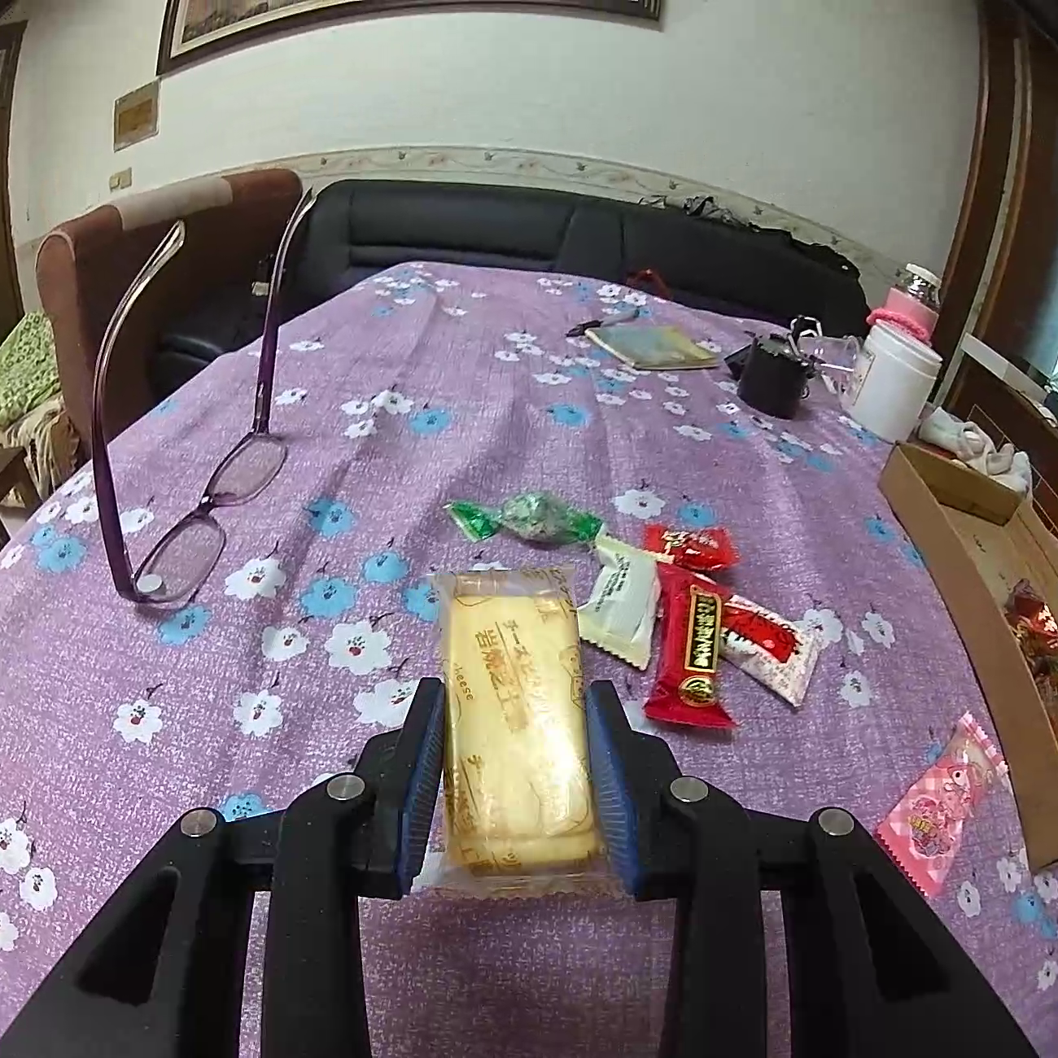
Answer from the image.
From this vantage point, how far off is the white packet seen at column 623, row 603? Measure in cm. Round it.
18cm
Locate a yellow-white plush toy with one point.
not in this picture
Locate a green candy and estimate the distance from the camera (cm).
column 534, row 519, 21cm
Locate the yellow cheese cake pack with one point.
column 513, row 701
